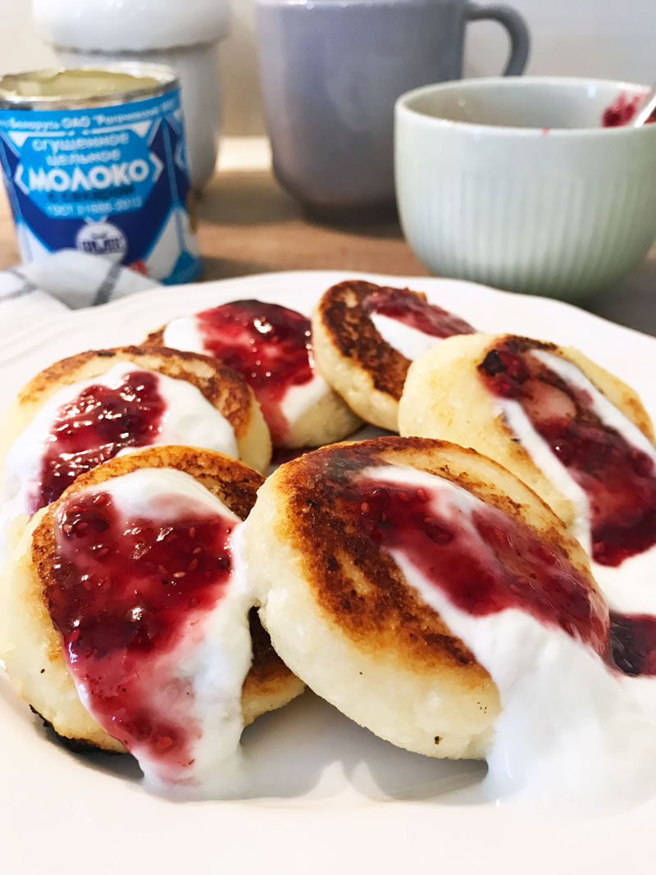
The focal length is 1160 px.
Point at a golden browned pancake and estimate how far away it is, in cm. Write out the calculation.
Location: (372, 595)
Opposite edges: (317, 451), (446, 755)
Apparent size = sqrt((446 - 317)**2 + (755 - 451)**2) = 330 px
True size ~ 6.8 cm
Distance = focal length * true size / apparent size = 1160 * 6.8 / 330 = 23.9 cm
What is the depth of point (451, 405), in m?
0.32
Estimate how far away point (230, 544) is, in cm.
25.2
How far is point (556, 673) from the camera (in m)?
0.24
